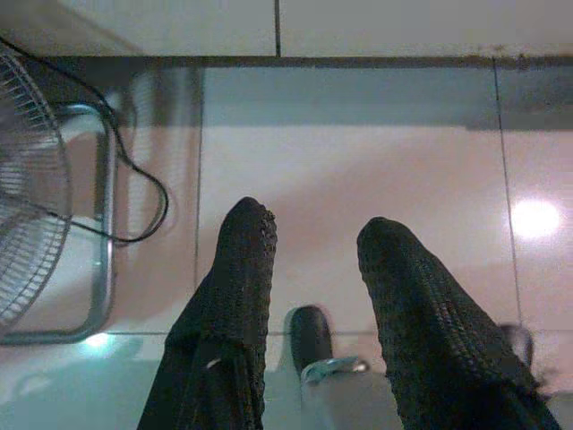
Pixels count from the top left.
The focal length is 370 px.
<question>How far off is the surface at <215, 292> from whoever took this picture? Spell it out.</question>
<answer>Three inches</answer>
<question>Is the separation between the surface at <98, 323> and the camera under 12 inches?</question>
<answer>No</answer>
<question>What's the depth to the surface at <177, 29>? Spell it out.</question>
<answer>Twenty-one inches</answer>
